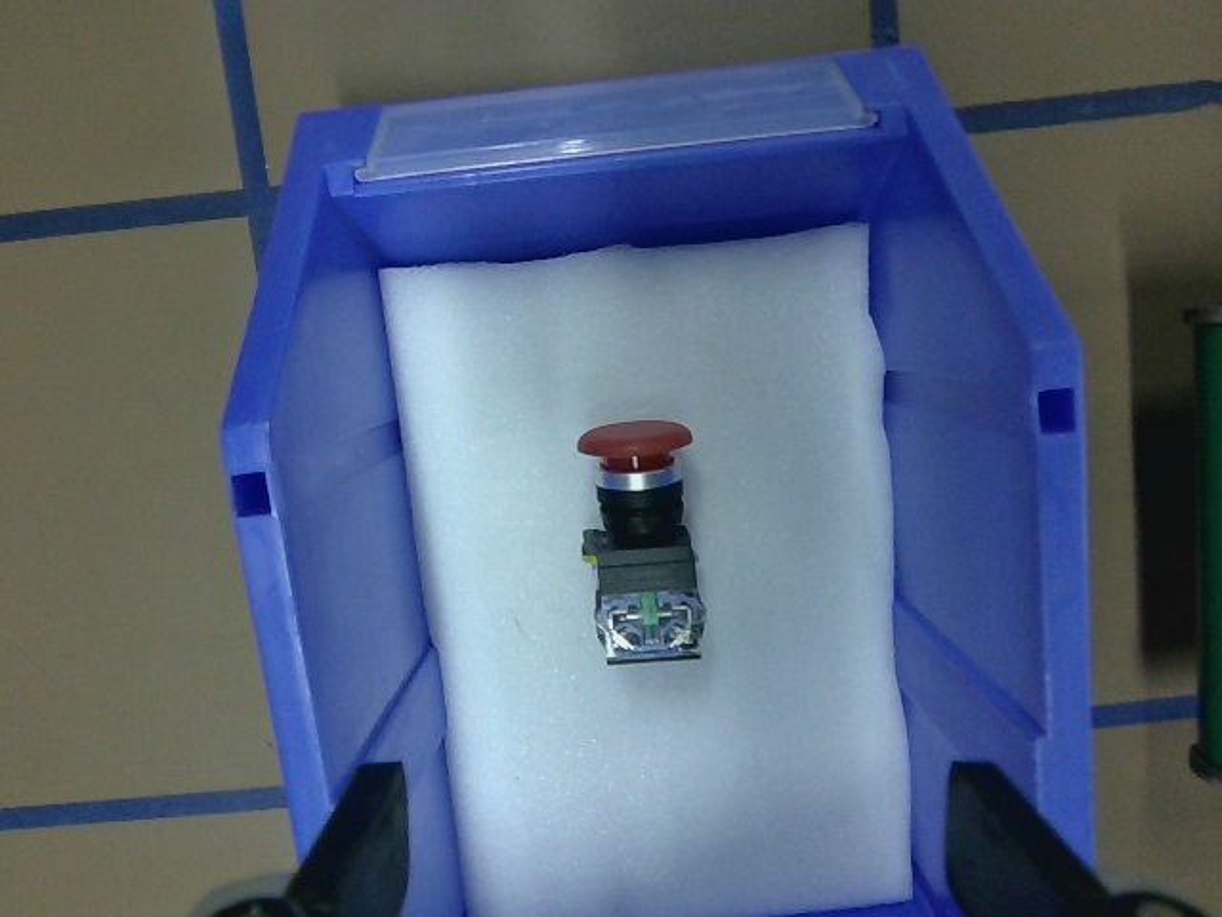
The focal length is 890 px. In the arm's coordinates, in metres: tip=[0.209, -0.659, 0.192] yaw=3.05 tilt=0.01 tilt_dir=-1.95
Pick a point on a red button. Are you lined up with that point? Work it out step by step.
Red button: pixel (638, 444)
Going straight down, the gripper lands at: (655, 595)
Error right in the image ≈ -0.005 m
Error up in the image ≈ 0.051 m
Image right, in the arm's axes = (cos(yaw), sin(yaw)) = (cos(3.05), sin(3.05)) = (-0.996, 0.091)
Image up, in the arm's axes = (-sin(yaw), cos(yaw)) = (-0.091, -0.996)
Move = error right * image right + error up * image up = -0.005 * (-0.996, 0.091) + 0.051 * (-0.091, -0.996) = (0.000, -0.051) m
New position = tip + move = (0.209, -0.659) + (0.000, -0.051) = (0.209, -0.710) m
Length of the move = sqrt(0.000^2 + (-0.051)^2) = 0.051 m
Lined up (within 0.02 m)? 0.051 >= 0.02, so no
